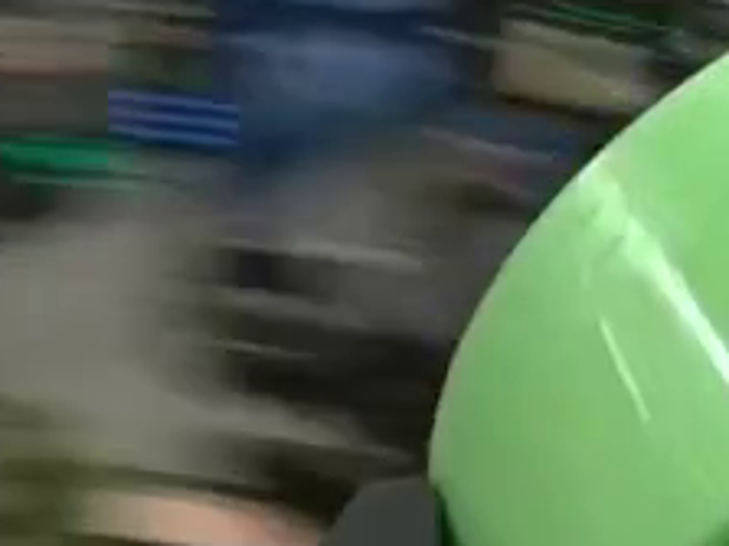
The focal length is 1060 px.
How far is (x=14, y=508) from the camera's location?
0.719 m

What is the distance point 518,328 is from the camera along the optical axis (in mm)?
95

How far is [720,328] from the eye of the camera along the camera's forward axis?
7.5 centimetres

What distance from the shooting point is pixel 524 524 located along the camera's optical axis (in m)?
0.080

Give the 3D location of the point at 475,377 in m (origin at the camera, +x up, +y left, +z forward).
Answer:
(-0.010, -0.010, 0.099)

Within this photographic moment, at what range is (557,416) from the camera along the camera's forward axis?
0.275 feet

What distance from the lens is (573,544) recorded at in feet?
0.242

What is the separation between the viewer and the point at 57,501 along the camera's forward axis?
29.26 inches

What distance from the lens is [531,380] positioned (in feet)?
0.292

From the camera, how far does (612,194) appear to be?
9.4 centimetres
